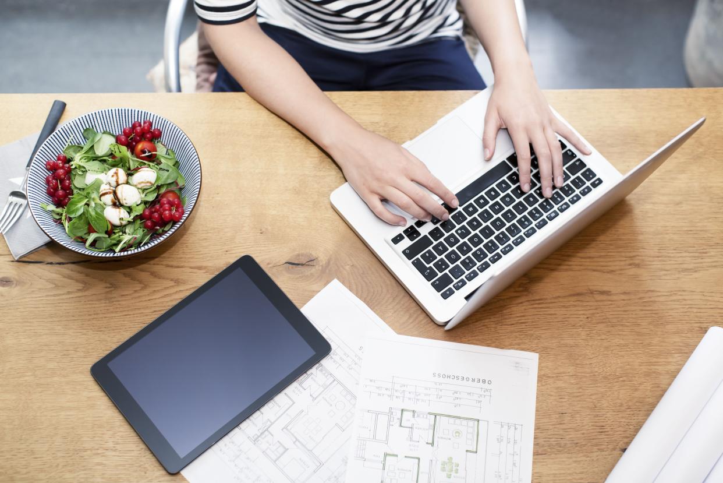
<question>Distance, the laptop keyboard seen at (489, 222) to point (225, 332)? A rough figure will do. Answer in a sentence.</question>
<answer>The 3D distance between the laptop keyboard seen at (489, 222) and point (225, 332) comes to 36 cm.</answer>
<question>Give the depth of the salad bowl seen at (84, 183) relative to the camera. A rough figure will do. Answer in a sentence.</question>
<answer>Relative to the camera, the salad bowl seen at (84, 183) sits at a depth of 101 cm.</answer>
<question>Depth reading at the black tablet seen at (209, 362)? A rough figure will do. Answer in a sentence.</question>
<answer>The range from the camera to the black tablet seen at (209, 362) is 101 cm.</answer>
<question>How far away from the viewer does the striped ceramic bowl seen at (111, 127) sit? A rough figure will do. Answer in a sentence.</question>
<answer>The distance between the lens and the striped ceramic bowl seen at (111, 127) is 105 cm.</answer>
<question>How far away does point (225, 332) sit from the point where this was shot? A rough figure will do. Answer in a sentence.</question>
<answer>Measured from the camera, point (225, 332) is 102 cm away.</answer>
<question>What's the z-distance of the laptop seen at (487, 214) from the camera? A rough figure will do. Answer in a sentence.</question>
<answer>The laptop seen at (487, 214) sits 106 cm from the camera.</answer>
